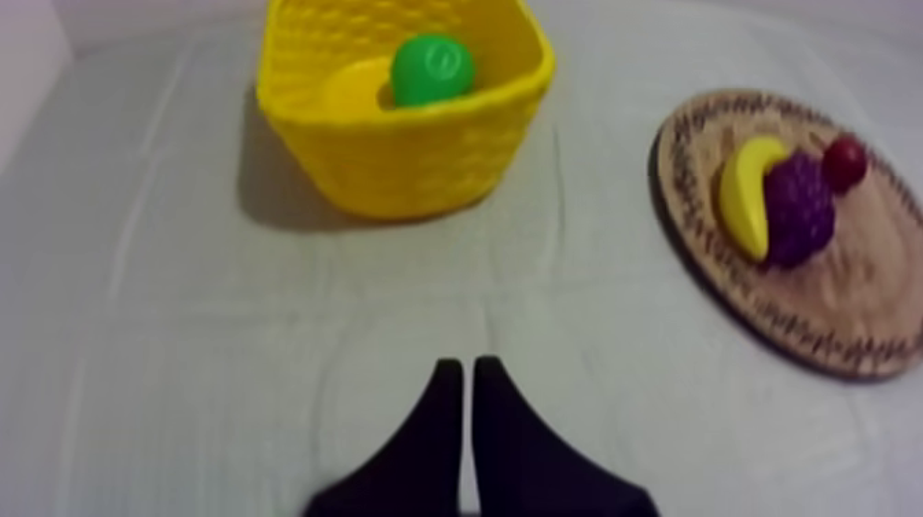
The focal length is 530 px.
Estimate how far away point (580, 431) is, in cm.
29.4
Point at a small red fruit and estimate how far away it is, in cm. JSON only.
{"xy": [844, 162], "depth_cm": 39.1}
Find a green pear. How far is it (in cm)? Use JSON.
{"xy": [433, 68], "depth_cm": 39.9}
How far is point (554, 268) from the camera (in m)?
0.363
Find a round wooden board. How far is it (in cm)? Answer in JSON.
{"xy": [852, 303], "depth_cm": 34.2}
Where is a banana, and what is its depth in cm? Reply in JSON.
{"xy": [743, 200], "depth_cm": 35.5}
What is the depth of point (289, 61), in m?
0.390
